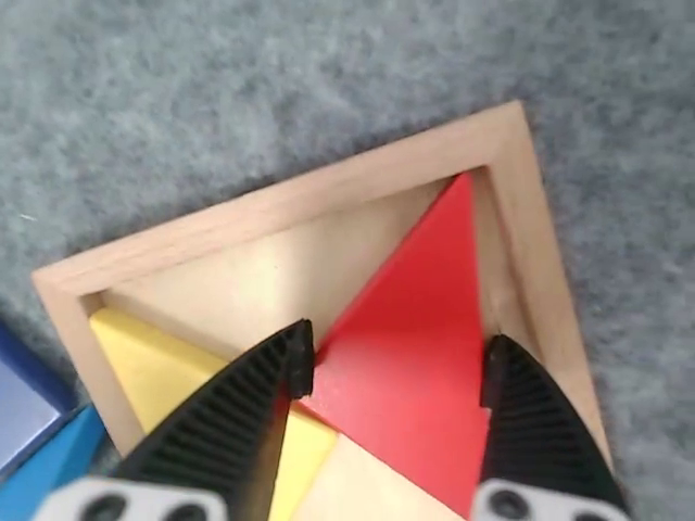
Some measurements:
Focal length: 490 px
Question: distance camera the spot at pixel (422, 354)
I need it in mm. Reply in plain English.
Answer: I'd estimate 116 mm.

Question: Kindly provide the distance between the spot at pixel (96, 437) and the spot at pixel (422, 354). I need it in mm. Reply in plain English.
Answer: 96 mm or so.

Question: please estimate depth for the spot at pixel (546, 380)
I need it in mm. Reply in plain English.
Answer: That's 102 mm.

